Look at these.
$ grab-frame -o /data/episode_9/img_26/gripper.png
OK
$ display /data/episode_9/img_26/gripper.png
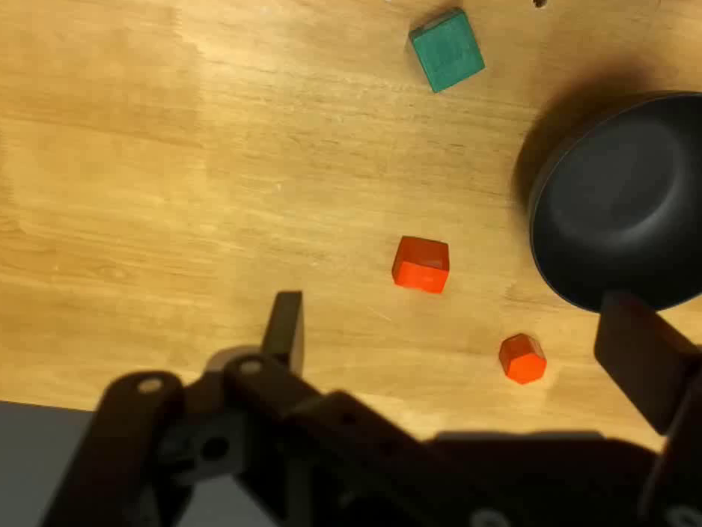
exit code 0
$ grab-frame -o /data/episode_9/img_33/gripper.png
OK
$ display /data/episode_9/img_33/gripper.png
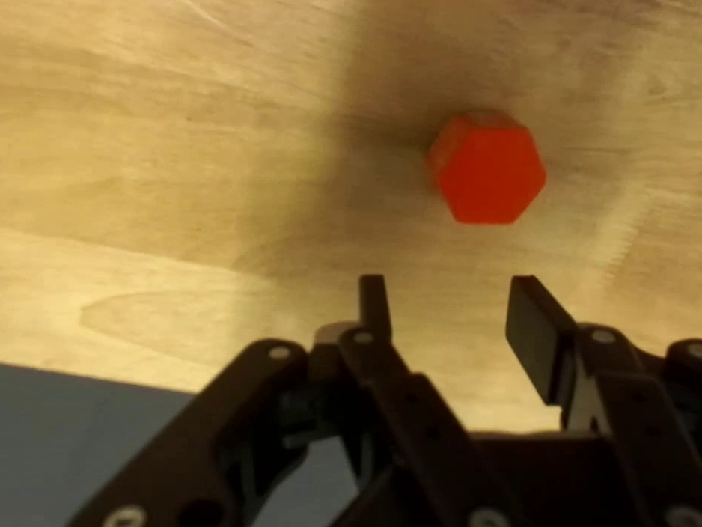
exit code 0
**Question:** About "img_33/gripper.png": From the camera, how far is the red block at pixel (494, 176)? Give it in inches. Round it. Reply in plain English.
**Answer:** The z-distance from the camera to the red block at pixel (494, 176) is 7 in.

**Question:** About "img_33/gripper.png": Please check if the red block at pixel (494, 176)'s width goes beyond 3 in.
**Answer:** No

